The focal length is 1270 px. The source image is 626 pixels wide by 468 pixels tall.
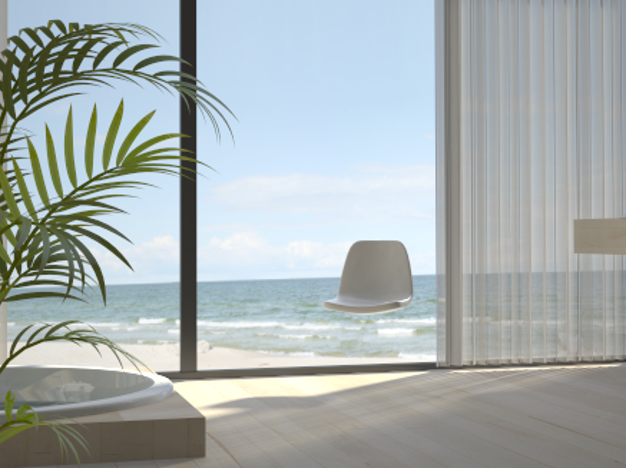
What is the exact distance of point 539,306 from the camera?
21.4 feet

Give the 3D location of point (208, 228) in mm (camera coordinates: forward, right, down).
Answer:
(16554, -1343, -76)

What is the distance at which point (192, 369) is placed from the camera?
6.23 m

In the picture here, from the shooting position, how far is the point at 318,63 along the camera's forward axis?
16.7 m

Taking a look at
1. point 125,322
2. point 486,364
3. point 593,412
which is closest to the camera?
point 593,412

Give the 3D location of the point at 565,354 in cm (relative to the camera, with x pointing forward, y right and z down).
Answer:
(656, 132, 63)

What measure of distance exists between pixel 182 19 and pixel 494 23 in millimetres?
1588

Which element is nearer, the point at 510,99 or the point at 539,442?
the point at 539,442

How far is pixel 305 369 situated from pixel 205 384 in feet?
1.85

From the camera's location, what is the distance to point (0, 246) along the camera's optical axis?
245 centimetres

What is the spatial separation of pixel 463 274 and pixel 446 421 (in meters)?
1.84

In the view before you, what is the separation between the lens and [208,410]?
5130mm

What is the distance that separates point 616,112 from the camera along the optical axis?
664 centimetres

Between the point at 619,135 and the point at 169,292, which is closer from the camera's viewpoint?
the point at 619,135

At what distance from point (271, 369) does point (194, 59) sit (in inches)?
61.9

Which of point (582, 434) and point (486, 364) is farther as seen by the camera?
point (486, 364)

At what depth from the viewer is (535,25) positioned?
6.54 m

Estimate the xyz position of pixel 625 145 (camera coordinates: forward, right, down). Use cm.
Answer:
(667, 167, -47)

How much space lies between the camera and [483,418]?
4777mm

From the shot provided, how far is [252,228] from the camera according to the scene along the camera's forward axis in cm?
1662

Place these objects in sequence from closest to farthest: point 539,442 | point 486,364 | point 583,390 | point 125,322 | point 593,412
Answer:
point 539,442, point 593,412, point 583,390, point 486,364, point 125,322

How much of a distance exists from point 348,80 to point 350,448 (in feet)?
42.2

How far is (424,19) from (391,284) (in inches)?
438
